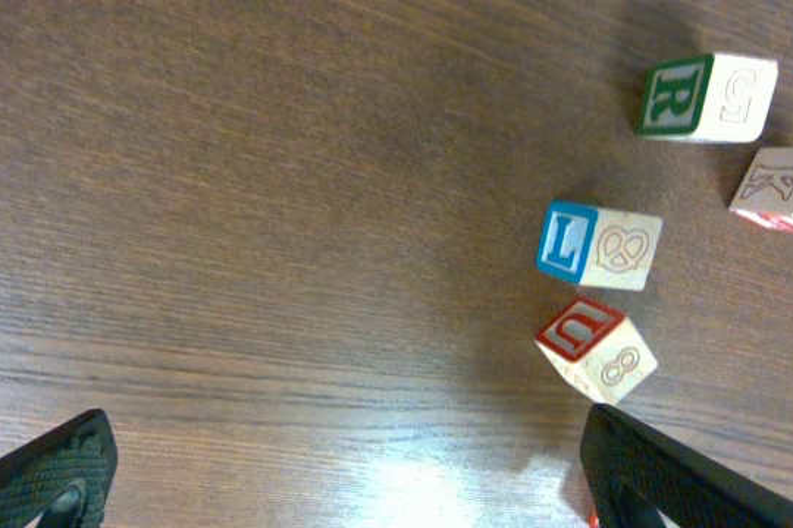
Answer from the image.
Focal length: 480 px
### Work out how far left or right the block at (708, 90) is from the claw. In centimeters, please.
Roughly 13.2 cm to the right for the block at (708, 90).

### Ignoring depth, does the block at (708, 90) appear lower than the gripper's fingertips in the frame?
No.

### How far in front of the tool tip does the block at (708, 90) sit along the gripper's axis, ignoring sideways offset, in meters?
That'd be 0.115 m.

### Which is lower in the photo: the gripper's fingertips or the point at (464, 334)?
The gripper's fingertips are lower in the photo.

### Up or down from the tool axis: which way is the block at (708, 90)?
In the gripper's own frame, the vertical direction toward the block at (708, 90) is up.

